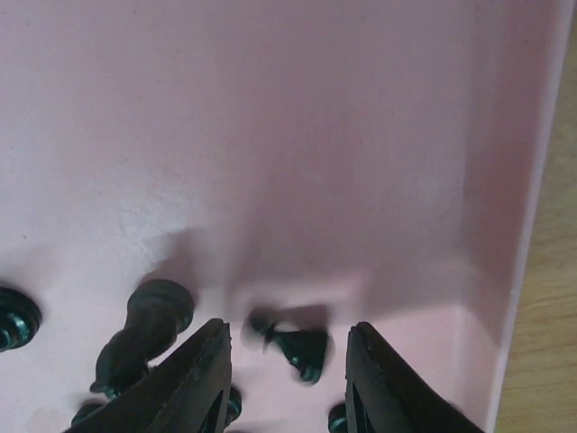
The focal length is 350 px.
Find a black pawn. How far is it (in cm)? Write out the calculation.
Pixel: (21, 316)
Edge pixels: (20, 293), (20, 346)
Size in pixels = 346 - 293 = 53 px
Real size: about 1.5 cm
Distance from the camera = focal length * real size / size in pixels = 350 * 1.5 / 53 = 9.9 cm
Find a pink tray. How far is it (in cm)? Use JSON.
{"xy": [337, 155], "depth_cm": 7.9}
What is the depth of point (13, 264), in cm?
9.4
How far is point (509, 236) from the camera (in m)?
0.09
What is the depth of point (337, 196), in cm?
8.4
